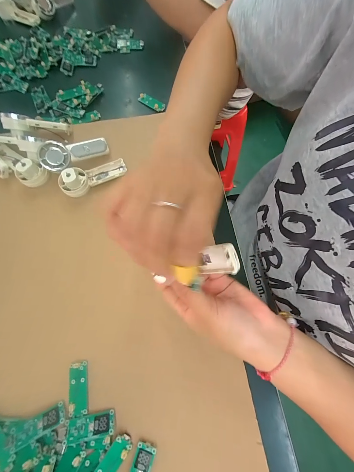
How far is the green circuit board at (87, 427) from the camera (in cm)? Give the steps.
Opposite edges: (66, 431), (115, 421)
True span ≈ 5.0 cm
Span in the image = √((115 − 66)² + (431 − 421)²) = 50 px
Focal length ≈ 200 px
Distance = focal length × true span ÷ span in the image = 200 × 5.0 ÷ 50 = 20.0 cm
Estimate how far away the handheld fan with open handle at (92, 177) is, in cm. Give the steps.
Opposite edges: (57, 183), (127, 170)
True span ≈ 9.9 cm
Span in the image = √((127 − 57)² + (183 − 170)²) = 71 px
Distance = focal length × true span ÷ span in the image = 200 × 9.9 ÷ 71 = 27.9 cm
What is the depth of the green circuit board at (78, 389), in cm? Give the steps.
Opposite edges: (78, 362), (78, 417)
True span ≈ 5.8 cm
Span in the image = 417 − 362 = 55 px
Distance = focal length × true span ÷ span in the image = 200 × 5.8 ÷ 55 = 21.1 cm
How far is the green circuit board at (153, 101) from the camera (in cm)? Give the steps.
Opposite edges: (139, 96), (164, 110)
True span ≈ 5.1 cm
Span in the image = √((164 − 139)² + (110 − 96)²) = 29 px
Distance = focal length × true span ÷ span in the image = 200 × 5.1 ÷ 29 = 35.2 cm
